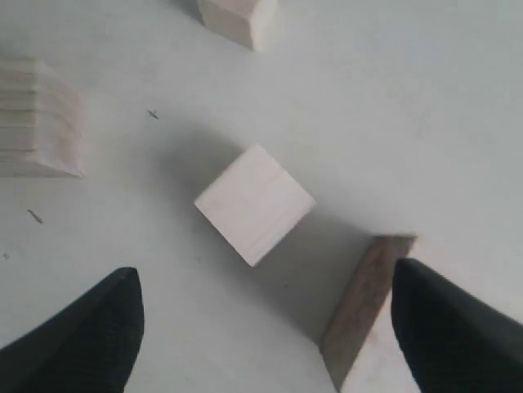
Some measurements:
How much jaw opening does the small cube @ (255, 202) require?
roughly 5.0 cm

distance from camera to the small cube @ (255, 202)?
roughly 22.4 cm

